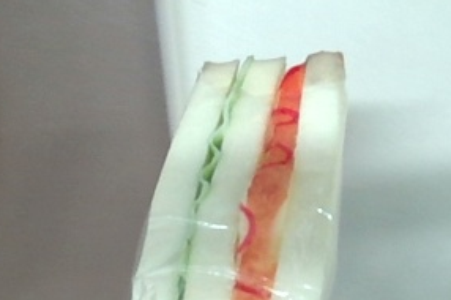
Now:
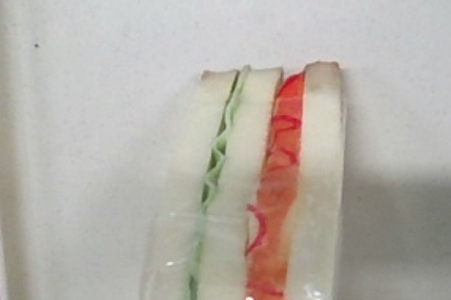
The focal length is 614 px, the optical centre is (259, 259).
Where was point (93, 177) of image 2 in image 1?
hidden
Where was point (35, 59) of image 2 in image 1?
[195, 10]
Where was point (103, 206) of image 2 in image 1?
hidden
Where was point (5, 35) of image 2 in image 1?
out of view
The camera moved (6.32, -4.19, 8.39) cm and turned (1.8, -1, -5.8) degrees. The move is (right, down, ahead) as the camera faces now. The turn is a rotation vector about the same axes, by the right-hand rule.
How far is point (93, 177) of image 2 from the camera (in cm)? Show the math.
Same point in image 1: hidden, so can't triangulate
Depth by eye ~ 21.8 cm
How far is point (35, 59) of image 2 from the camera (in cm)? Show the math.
Same point in image 1: (195, 10)
Lens distortion: small
Without the rotation = (195, 10) rotated by (-1.8, 1, 5.8) degrees = (231, 28)
Parallax in x = 231 - 35 = 196 px
Pixels from centre = 231 - 259 = -28 px
Depth = (focal length * move right - pixels from centre * move ahead) / parallax = (614 * 6.32 - (-28) * 8.39) / 196 = (3880.48 - (-234.92)) / 196 = 4115.4 / 196 = 21.0 cm
